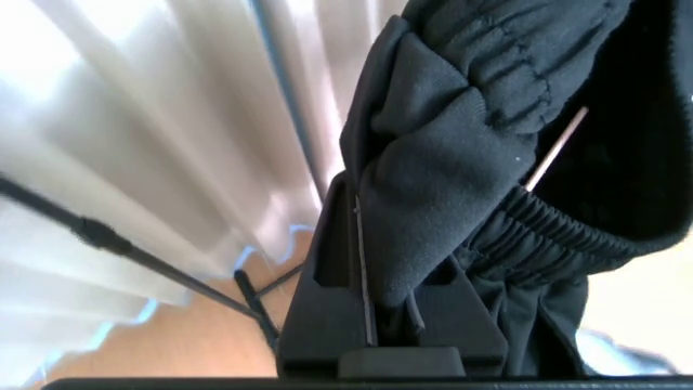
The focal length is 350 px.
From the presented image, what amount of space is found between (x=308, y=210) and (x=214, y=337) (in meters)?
0.56

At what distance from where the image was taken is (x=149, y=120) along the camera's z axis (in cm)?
69.2

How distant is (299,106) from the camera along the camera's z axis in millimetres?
873

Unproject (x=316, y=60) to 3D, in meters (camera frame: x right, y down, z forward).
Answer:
(-0.061, -0.320, 0.829)

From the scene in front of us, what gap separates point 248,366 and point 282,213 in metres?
0.53

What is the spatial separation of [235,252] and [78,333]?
1.781ft

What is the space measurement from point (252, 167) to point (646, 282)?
129.1 cm

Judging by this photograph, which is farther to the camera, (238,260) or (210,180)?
(238,260)

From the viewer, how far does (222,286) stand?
1329 mm

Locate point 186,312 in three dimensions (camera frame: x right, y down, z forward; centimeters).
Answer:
(-58.6, 43.5, 132.6)

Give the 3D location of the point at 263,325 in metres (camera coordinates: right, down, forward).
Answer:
(-0.278, 0.453, 1.244)

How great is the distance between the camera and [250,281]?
1336 mm

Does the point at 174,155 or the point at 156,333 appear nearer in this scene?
the point at 174,155

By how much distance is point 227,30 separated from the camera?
656mm

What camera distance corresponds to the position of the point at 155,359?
1.26m

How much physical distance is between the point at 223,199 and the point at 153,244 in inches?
8.66

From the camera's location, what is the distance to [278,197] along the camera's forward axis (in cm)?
120.5

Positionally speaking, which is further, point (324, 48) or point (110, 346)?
point (110, 346)

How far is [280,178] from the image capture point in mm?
1123

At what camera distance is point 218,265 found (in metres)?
1.25

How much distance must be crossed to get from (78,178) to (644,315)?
5.086 feet
